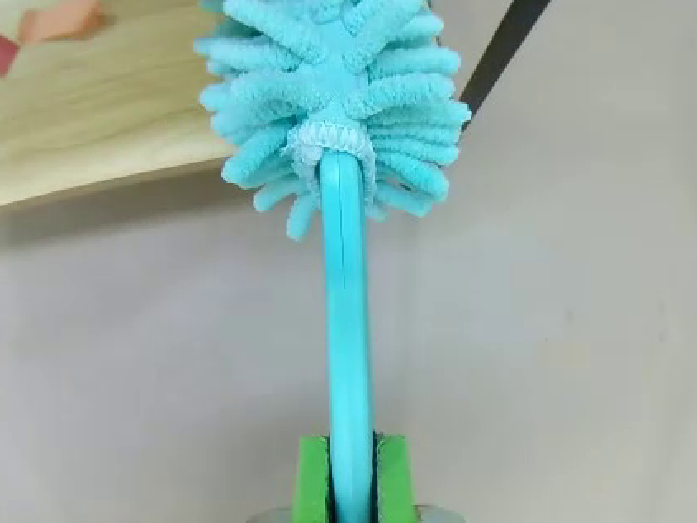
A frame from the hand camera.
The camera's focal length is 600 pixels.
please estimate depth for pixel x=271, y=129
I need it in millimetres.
133 millimetres
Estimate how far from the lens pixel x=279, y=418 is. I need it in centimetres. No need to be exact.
41 centimetres
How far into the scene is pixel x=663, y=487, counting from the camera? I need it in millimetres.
411 millimetres
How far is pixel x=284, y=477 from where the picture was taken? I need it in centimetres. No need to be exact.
40 centimetres
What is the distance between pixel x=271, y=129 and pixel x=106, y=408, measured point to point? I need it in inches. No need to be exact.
14 inches
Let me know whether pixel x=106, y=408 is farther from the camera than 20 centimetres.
Yes
